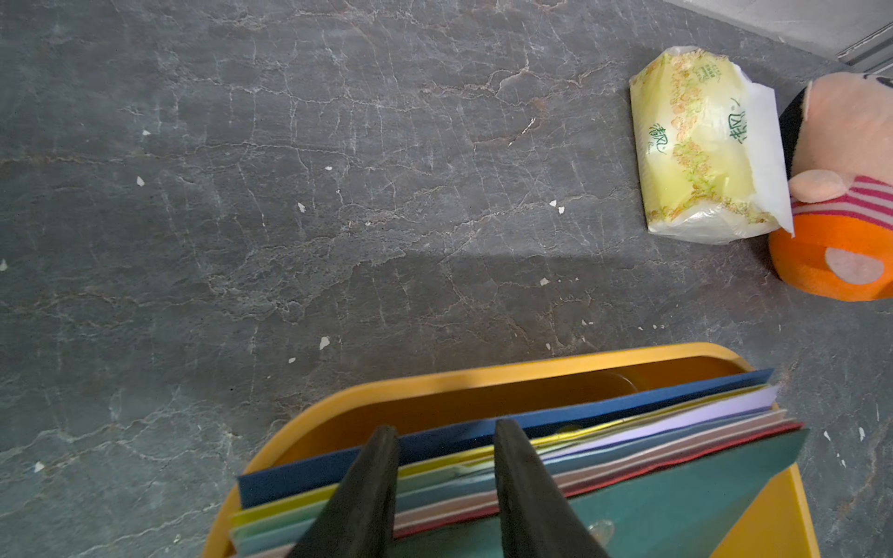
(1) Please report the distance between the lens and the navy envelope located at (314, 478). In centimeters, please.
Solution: 8.7 cm
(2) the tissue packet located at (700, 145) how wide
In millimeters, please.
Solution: 118 mm
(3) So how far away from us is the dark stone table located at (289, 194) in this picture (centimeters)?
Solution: 16.9 cm
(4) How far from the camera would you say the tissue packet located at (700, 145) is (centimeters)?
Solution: 21.8 cm
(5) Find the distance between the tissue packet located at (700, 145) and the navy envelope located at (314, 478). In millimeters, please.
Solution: 285 mm
